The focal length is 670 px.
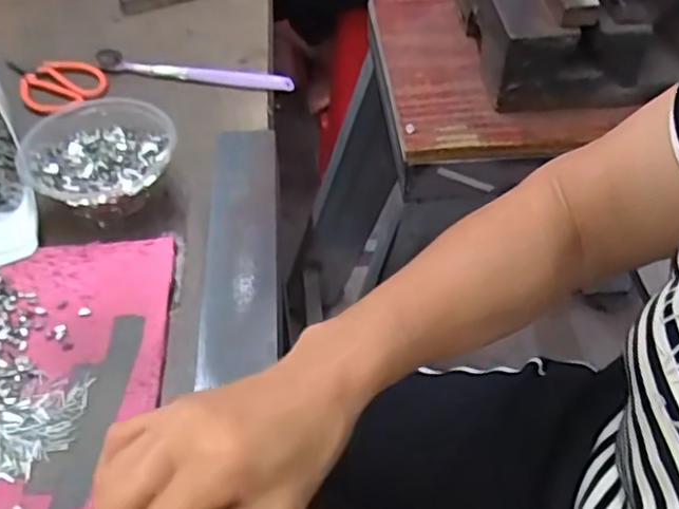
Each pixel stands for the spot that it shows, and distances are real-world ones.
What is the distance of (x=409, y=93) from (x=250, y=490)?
1.529 feet

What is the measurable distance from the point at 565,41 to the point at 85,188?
1.380ft

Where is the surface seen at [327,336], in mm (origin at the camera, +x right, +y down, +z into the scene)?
(-6, 42, 340)

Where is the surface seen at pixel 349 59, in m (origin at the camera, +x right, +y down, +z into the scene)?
(0.020, -0.417, 1.424)

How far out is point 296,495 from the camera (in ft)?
0.955

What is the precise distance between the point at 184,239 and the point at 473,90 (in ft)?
1.093

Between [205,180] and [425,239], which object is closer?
[205,180]

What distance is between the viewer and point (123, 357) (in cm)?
40.5

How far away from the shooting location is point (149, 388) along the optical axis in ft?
1.279

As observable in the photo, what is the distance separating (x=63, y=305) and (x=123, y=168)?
0.113 meters

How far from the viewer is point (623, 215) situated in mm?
387

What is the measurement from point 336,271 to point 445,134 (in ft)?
1.964

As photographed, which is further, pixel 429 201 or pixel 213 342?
pixel 429 201

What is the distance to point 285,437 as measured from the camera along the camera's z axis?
286 millimetres

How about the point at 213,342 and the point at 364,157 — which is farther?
the point at 364,157

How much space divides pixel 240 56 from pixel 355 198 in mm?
419

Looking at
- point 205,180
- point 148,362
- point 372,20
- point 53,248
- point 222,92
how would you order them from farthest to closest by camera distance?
1. point 372,20
2. point 222,92
3. point 205,180
4. point 53,248
5. point 148,362

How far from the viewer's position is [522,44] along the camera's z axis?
58.0 cm

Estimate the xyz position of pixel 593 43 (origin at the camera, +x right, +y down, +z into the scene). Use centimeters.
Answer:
(22.7, -18.8, 59.3)

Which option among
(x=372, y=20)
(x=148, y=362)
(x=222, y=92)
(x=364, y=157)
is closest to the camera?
(x=148, y=362)

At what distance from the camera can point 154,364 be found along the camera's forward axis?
0.399m

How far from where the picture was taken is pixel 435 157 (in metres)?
0.607

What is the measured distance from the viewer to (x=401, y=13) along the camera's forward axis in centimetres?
76.2
